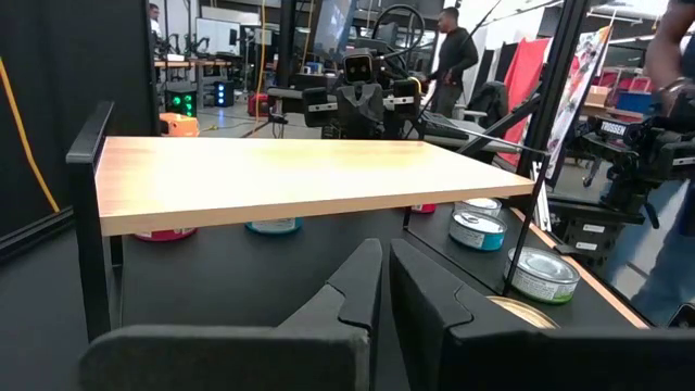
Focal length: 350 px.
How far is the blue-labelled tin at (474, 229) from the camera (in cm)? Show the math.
True size ≈ 8.2 cm
Endpoints: (451, 223), (503, 237)
Size in pixels = √((503 − 451)² + (237 − 223)²) = 54 px
Distance = focal length × true size / size in pixels = 350 × 8.2 / 54 = 53.1 cm
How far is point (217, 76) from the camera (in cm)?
458.2
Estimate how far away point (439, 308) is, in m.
0.07
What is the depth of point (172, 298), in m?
0.35
